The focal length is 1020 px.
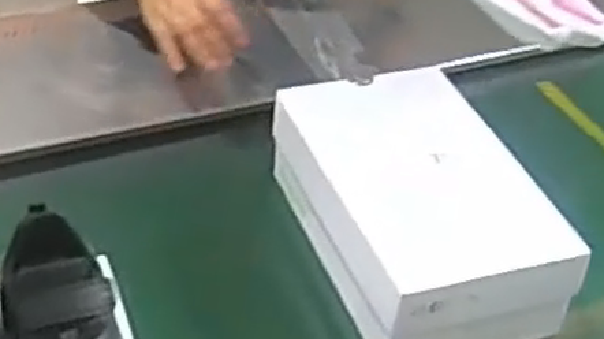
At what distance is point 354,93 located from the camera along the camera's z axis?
1.03 metres

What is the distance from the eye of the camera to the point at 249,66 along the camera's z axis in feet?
4.50

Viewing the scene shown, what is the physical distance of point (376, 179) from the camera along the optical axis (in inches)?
37.33

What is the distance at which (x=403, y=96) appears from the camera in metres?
1.04

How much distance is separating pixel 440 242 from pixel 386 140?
5.36 inches

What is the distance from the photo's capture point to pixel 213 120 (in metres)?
1.12

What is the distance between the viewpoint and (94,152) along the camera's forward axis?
108.5 centimetres

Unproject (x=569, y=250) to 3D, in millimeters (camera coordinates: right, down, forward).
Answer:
(234, 71, 910)

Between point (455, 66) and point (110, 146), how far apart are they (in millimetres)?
455

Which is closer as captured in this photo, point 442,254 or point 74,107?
point 442,254

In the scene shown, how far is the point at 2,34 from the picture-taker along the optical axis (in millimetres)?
1229

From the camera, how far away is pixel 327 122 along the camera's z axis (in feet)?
3.26

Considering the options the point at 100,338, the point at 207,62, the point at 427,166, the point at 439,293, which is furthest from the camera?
the point at 207,62

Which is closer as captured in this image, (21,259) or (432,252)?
(21,259)

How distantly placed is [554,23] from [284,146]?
29.6cm

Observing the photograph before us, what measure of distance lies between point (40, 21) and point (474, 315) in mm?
688

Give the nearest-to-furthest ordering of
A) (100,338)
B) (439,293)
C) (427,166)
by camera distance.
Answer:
(100,338)
(439,293)
(427,166)

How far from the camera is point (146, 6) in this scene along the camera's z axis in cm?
116.9

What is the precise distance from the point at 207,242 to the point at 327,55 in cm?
32.6

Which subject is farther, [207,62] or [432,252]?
[207,62]

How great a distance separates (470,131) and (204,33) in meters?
0.31

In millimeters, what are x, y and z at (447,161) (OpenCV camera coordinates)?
(140, -8, 989)

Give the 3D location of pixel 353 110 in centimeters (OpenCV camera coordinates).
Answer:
(5.1, -5.9, 101.4)
